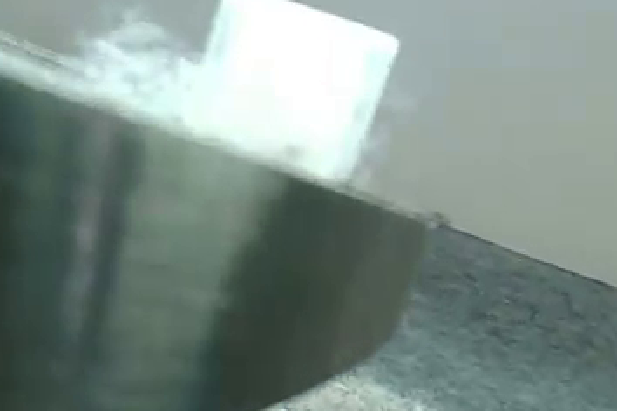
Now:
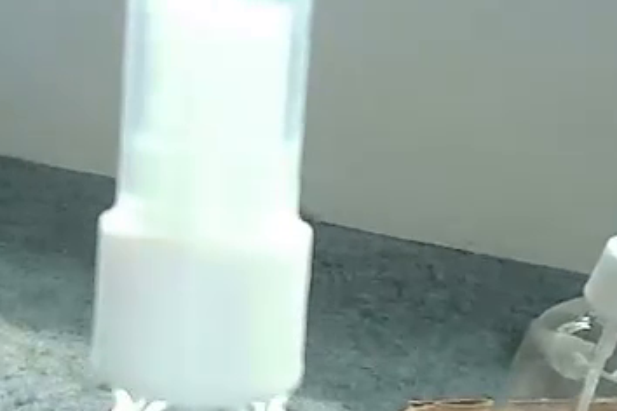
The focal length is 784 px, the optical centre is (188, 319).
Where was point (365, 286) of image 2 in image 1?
[496, 303]
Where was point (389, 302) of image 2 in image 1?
[520, 324]
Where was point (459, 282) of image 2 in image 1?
[596, 316]
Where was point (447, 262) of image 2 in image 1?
[585, 292]
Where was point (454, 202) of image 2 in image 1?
[603, 231]
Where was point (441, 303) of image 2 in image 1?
[576, 335]
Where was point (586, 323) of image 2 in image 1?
out of view
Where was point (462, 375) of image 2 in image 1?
out of view
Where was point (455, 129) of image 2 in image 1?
out of view
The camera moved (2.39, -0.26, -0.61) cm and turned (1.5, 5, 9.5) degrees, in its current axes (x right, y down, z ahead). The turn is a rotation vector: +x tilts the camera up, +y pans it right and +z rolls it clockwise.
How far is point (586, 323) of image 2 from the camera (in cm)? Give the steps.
In image 1: out of view, so can't triangulate
Estimated depth ≈ 22.8 cm
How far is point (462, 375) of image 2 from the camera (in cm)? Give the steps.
In image 1: out of view, so can't triangulate
Estimated depth ≈ 36.6 cm
